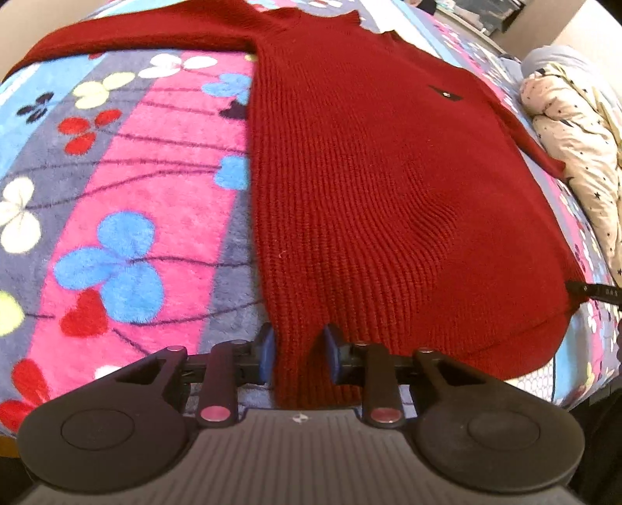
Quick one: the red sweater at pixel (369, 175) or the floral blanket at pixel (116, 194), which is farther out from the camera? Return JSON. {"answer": "red sweater"}
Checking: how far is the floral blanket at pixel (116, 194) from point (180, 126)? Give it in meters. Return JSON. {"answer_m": 0.083}
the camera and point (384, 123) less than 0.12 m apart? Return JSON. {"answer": false}
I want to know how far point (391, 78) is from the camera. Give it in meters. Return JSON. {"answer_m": 0.334}
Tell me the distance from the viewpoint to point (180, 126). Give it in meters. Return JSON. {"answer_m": 0.210}
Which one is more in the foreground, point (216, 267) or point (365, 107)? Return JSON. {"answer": "point (216, 267)"}
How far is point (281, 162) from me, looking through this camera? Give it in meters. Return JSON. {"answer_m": 0.215}
